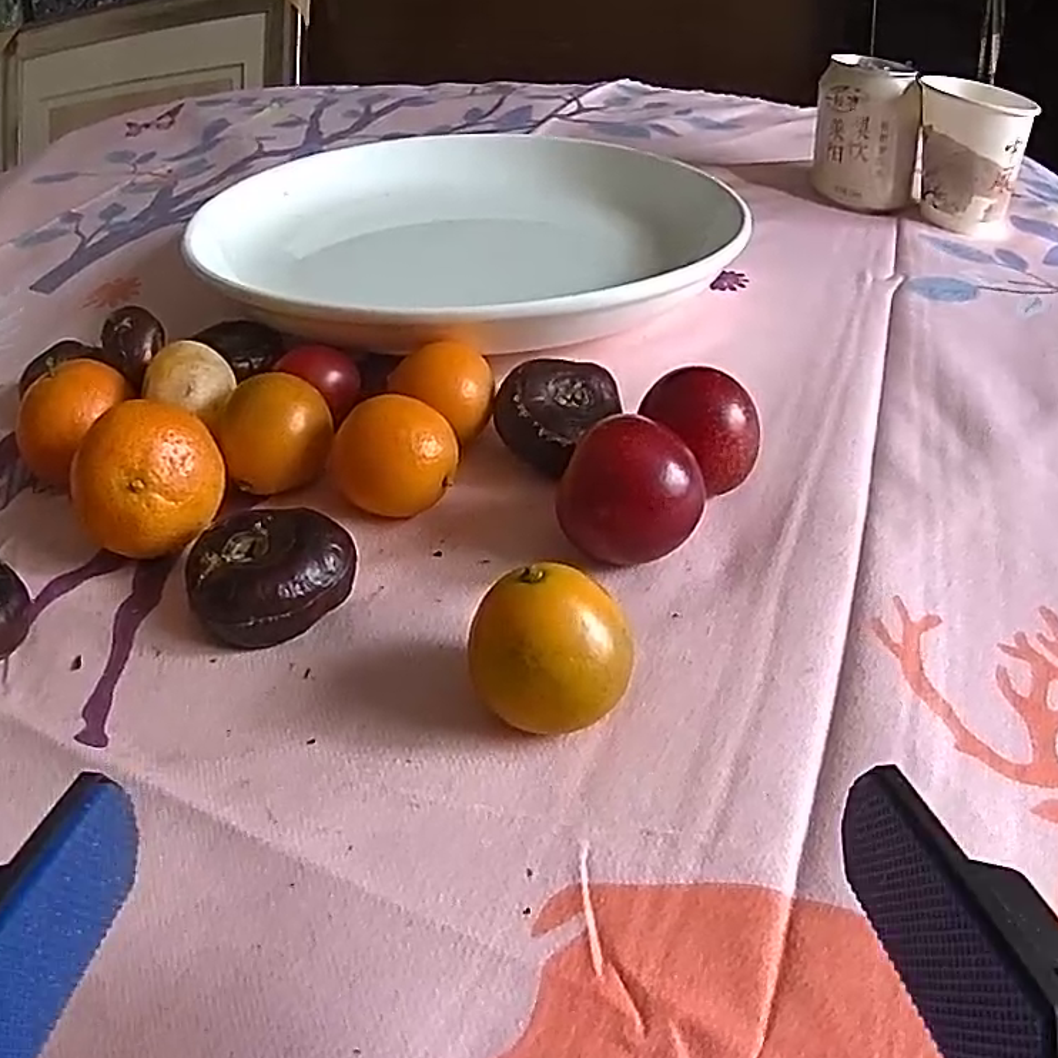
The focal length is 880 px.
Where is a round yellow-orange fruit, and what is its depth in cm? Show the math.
Position in the image: (551, 648)
Opposite edges: (551, 562), (551, 736)
Span in pixels = 736 - 562 = 174 px
Physical span ≈ 3.8 cm
Distance = focal length × physical span / span in pixels = 880 × 3.8 / 174 = 19.2 cm
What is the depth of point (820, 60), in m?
1.079
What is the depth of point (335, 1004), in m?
0.145
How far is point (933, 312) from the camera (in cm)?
35.7
